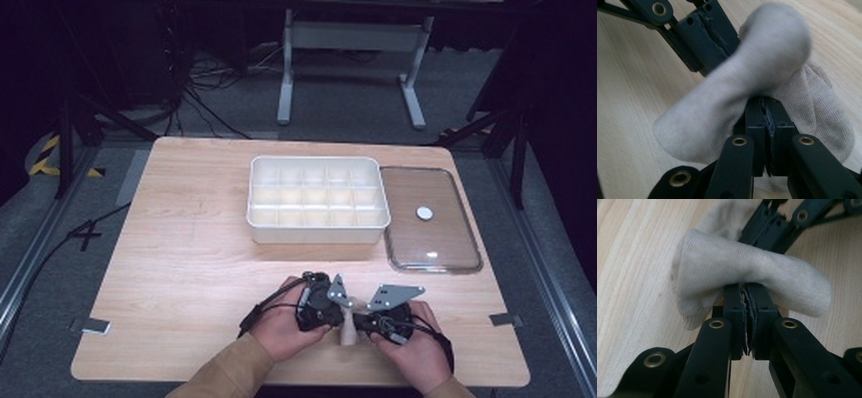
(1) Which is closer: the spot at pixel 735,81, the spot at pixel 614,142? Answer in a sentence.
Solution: In the comparison between the spot at pixel 735,81 and the spot at pixel 614,142, the closer to the camera is the spot at pixel 735,81.
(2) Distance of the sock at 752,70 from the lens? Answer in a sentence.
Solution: The distance between the lens and the sock at 752,70 is 76 millimetres.
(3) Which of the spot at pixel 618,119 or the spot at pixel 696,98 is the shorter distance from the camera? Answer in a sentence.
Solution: Between the spot at pixel 618,119 and the spot at pixel 696,98, the lens is nearest to the spot at pixel 696,98.
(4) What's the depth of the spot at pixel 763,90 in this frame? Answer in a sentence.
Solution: The z-distance from the camera to the spot at pixel 763,90 is 79 millimetres.
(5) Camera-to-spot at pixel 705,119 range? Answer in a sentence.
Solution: From where the picture was taken, the spot at pixel 705,119 is about 71 millimetres away.
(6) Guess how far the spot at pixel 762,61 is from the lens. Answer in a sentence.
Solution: From the lens, the spot at pixel 762,61 is about 76 millimetres away.
